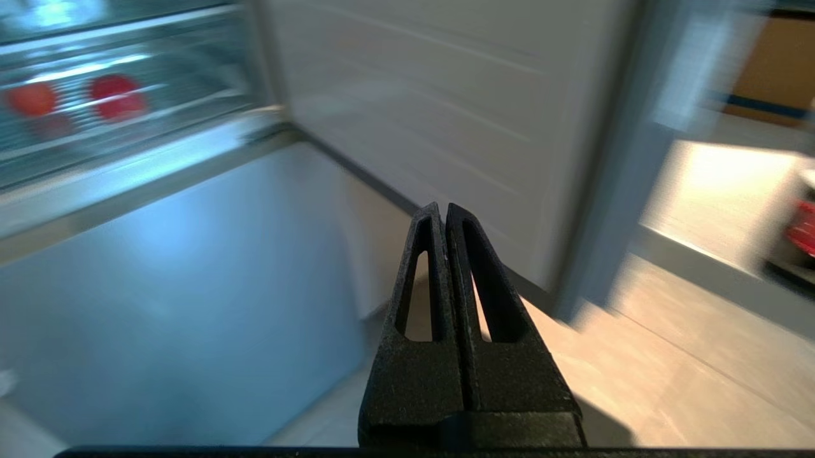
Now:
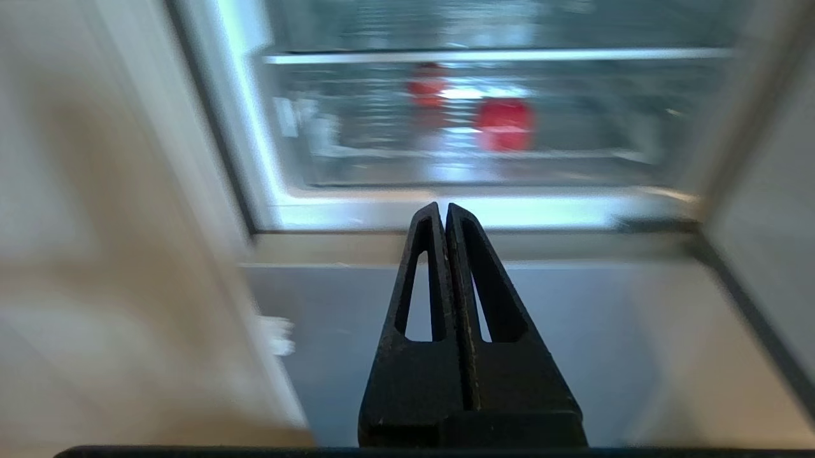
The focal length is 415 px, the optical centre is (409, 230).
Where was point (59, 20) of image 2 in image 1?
out of view
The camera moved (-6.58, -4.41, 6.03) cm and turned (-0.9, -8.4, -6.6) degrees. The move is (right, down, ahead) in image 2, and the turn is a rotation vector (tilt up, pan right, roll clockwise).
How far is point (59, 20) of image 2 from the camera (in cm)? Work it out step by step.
Match in image 1: out of view, so can't triangulate
Estimated depth ≈ 40.4 cm
